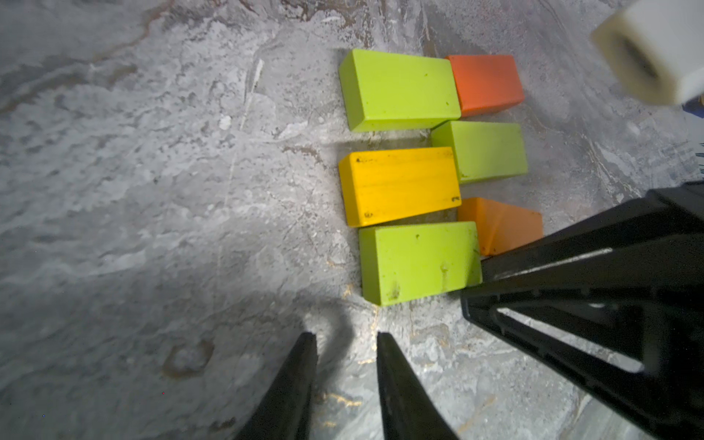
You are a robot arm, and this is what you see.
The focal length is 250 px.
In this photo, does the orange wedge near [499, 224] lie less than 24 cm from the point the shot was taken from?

Yes.

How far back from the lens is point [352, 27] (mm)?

Around 118 mm.

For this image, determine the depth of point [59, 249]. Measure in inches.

Point [59, 249] sits about 2.8 in away.

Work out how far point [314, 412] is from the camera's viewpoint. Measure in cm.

That's 9.4 cm.

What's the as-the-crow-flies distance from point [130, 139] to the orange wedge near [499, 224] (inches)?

approx 6.1 in

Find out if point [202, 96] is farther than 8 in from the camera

No.

